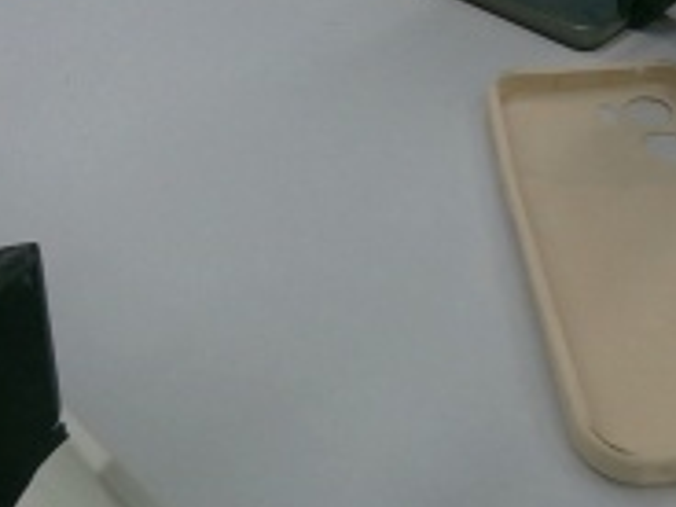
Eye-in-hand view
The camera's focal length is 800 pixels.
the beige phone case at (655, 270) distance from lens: 24.7 cm
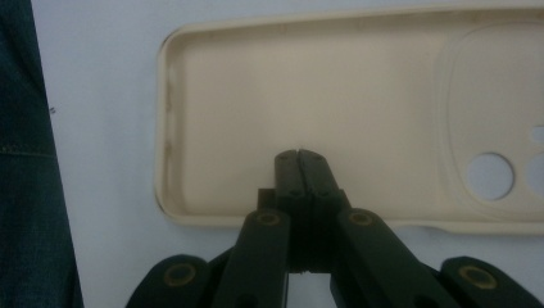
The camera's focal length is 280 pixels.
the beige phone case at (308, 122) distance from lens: 9.8 cm
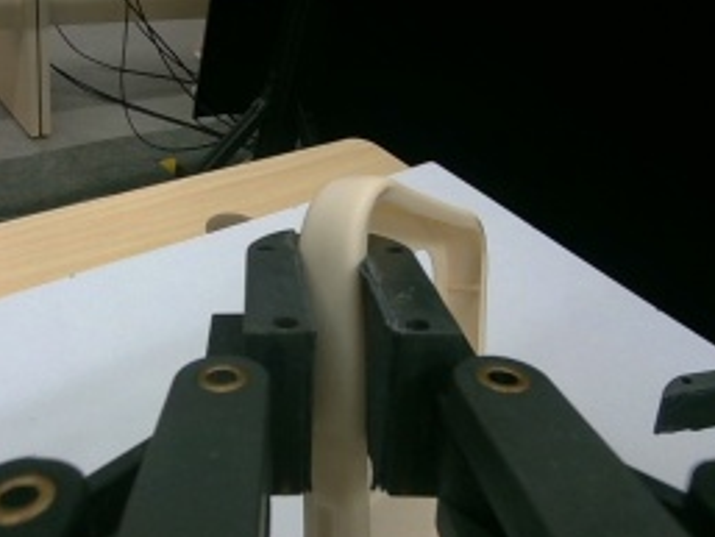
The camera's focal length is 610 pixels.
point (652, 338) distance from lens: 50.3 cm
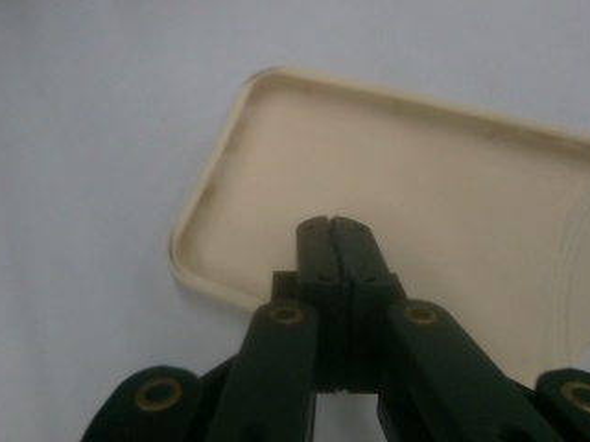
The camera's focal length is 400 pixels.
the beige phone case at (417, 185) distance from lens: 12.8 cm
